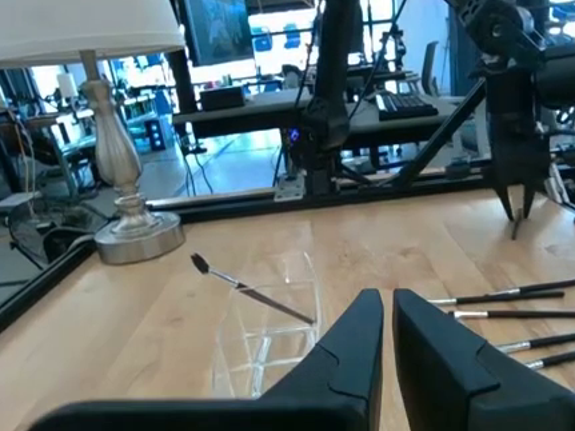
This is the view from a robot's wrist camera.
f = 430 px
**Question:** Find the depth of pixel column 126, row 52. No need to be exact.
**Answer:** That's 573 millimetres.

**Question:** Find the depth of pixel column 442, row 227. No need to be exact.
**Answer:** That's 610 millimetres.

**Question:** Find the depth of pixel column 39, row 180. No need to be exact.
**Answer:** That's 4563 millimetres.

**Question:** Find the depth of pixel column 454, row 395. No need to be exact.
**Answer:** That's 60 millimetres.

**Question:** Find the depth of pixel column 96, row 240. No need to be exact.
**Answer:** That's 685 millimetres.

**Question:** Find the depth of pixel column 532, row 102. No need to be exact.
**Answer:** That's 485 millimetres.

